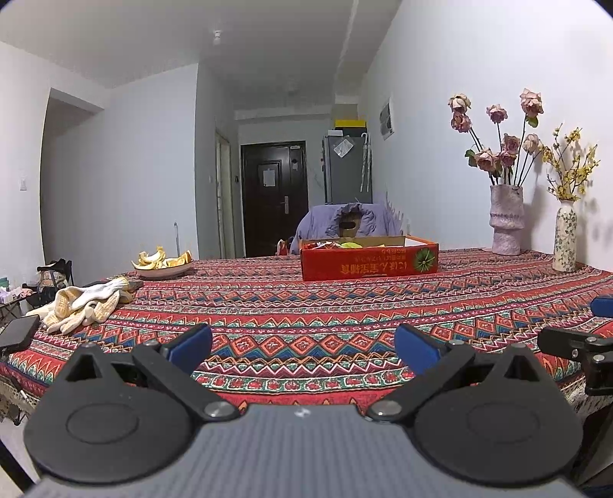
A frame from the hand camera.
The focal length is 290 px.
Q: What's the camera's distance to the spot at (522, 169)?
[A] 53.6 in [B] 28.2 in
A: [B] 28.2 in
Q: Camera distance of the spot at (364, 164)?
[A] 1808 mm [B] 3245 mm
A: [B] 3245 mm
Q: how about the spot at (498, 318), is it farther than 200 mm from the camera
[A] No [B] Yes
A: [B] Yes
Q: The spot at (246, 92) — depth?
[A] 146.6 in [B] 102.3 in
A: [A] 146.6 in
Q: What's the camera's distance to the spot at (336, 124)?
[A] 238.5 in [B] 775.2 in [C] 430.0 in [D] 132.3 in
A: [D] 132.3 in
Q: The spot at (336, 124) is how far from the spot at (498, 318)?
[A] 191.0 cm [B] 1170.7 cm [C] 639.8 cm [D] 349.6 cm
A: [D] 349.6 cm
